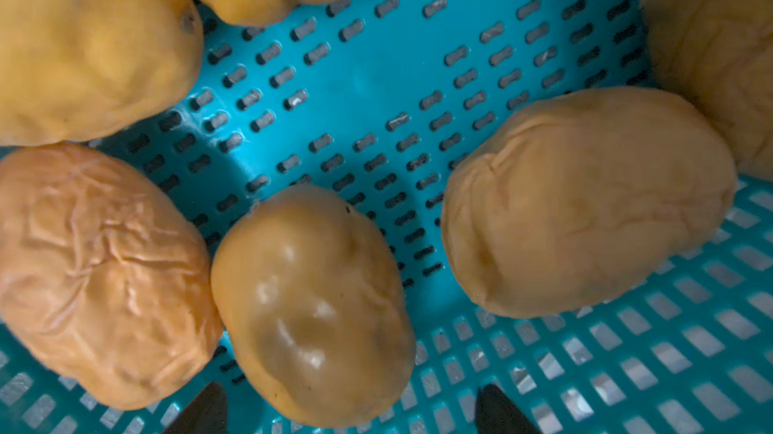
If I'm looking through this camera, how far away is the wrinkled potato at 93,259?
4.0 inches.
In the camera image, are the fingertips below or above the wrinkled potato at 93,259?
Below.
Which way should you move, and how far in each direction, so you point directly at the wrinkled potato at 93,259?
Left 2.9 inches / up 1.1 inches.
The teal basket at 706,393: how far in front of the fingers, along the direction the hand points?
0.3 inches.
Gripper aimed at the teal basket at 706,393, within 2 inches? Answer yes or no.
No.
